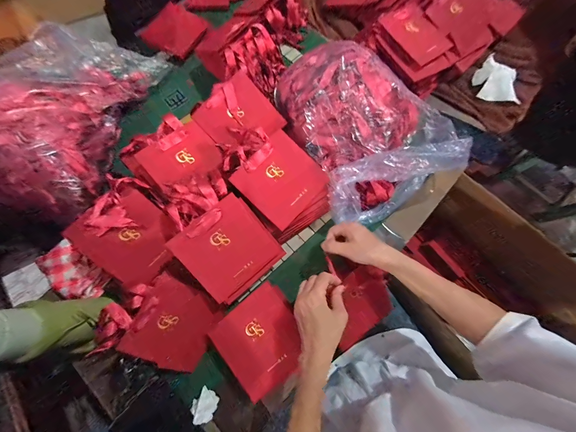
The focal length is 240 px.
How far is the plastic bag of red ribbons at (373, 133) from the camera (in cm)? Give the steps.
Edge pixels: (317, 46), (413, 194)
Real span ≈ 37.7 cm
Apparent span = √((413 - 317)² + (194 - 46)²) = 176 px
Distance from the camera = focal length · real span / apparent span = 240 · 37.7 / 176 = 51.4 cm
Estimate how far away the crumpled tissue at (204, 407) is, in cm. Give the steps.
Edge pixels: (215, 391), (193, 423)
Real span ≈ 7.0 cm
Apparent span = √((215 - 193)² + (423 - 391)²) = 39 px
Distance from the camera = focal length · real span / apparent span = 240 · 7.0 / 39 = 43.1 cm
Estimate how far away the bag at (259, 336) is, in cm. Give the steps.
Edge pixels: (224, 361), (292, 307)
Real span ≈ 15.4 cm
Apparent span = √((292 - 224)² + (361 - 307)²) = 87 px
Distance from the camera = focal length · real span / apparent span = 240 · 15.4 / 87 = 42.5 cm
